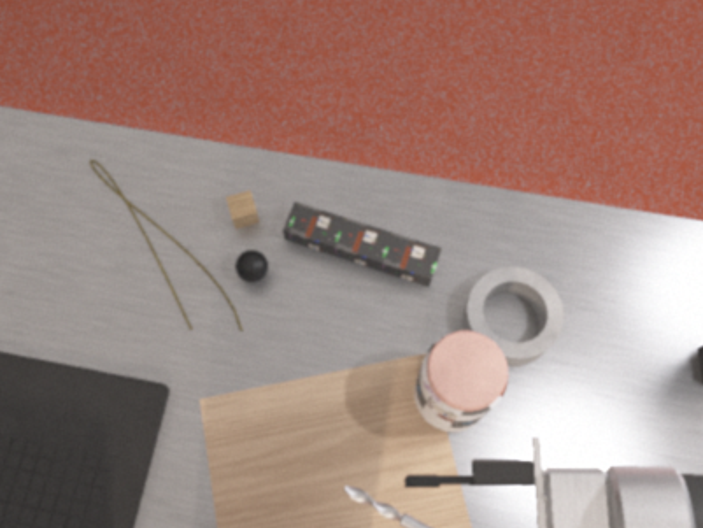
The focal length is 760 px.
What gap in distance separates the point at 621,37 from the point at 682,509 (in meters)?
1.93

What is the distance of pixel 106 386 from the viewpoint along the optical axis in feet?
3.07

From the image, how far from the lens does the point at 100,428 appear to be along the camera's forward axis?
91.8 cm

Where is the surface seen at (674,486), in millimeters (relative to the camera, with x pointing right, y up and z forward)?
(200, -138, 496)

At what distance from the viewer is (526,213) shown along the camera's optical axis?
1022mm

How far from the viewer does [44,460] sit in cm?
90.5

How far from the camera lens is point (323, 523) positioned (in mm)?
893

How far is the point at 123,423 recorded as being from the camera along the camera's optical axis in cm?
92.0

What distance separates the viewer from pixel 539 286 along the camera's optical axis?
93.8 centimetres

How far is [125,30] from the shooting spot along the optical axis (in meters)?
2.19

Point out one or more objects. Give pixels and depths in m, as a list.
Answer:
- ball [251,265]: 0.955 m

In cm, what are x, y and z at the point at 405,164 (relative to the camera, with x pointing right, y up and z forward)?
(14.3, 26.7, 203.8)

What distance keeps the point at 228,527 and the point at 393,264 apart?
37.0 centimetres
